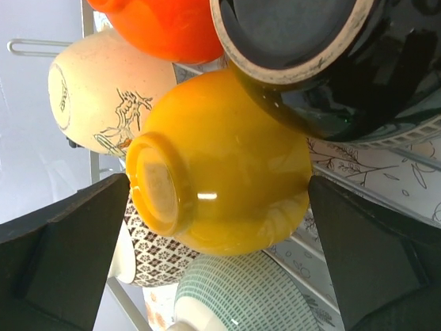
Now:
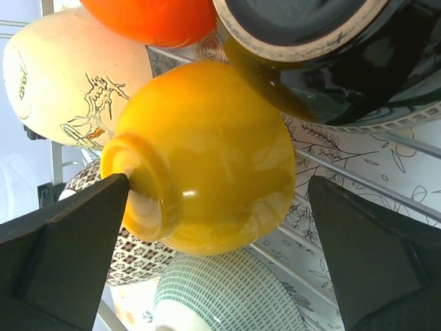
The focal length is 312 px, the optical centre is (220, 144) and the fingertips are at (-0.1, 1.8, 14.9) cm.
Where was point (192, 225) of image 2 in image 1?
[209, 224]
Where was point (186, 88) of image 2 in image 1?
[204, 94]
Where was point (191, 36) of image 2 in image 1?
[211, 53]
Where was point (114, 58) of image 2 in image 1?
[142, 75]
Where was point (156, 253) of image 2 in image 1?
[179, 258]
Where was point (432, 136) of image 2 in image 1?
out of view
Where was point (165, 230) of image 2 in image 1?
[180, 226]
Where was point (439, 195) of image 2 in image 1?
out of view
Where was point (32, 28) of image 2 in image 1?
[72, 48]
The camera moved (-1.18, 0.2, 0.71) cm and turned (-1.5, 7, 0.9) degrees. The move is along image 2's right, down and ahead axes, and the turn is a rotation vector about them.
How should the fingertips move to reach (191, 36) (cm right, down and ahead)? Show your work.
In image 1: (211, 53)
Lens distortion: small
Corrected for the turn = (211, 53) rotated by (1.5, -7, -0.9) degrees = (171, 43)
Disparity in x = 171 - 191 = -20 px
Pixels from centre = 171 - 220 = -49 px
Depth = (focal length * move right - pixels from centre * move ahead) / disparity = (312 * (-1.18) - (-49) * 0.71) / (-20) = (-368.16 - (-34.79)) / (-20) = -333.37 / (-20) = 16.7 cm
Right of the camera = (x - centre x) * depth / focal length = (191 - 220) * 16.7 / 312 = -1.6 cm
Down from the camera = (y - centre y) * depth / focal length = (36 - 144) * 16.7 / 312 = -5.8 cm
From the fingertips = (right, down, depth) - fingertips = (-1.6, -5.8, 16.7) - (-0.1, 1.8, 14.9) = (-1.5, -7.6, 1.8) cm
Would closing now pinch that exact spot? no
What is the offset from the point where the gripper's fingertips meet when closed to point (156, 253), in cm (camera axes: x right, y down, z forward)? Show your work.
In image 1: (179, 258)
Lens distortion: small
Corrected for the turn = (179, 258) rotated by (1.5, -7, -0.9) degrees = (142, 252)
Disparity in x = 142 - 156 = -14 px
Pixels from centre = 142 - 220 = -78 px
Depth = (focal length * move right - pixels from centre * move ahead) / disparity = (312 * (-1.18) - (-78) * 0.71) / (-14) = (-368.16 - (-55.38)) / (-14) = -312.78 / (-14) = 22.3 cm
Right of the camera = (x - centre x) * depth / focal length = (156 - 220) * 22.3 / 312 = -4.6 cm
Down from the camera = (y - centre y) * depth / focal length = (253 - 144) * 22.3 / 312 = 7.8 cm
From the fingertips = (right, down, depth) - fingertips = (-4.6, 7.8, 22.3) - (-0.1, 1.8, 14.9) = (-4.5, 6.0, 7.4) cm
Would closing now pinch that exact spot? no
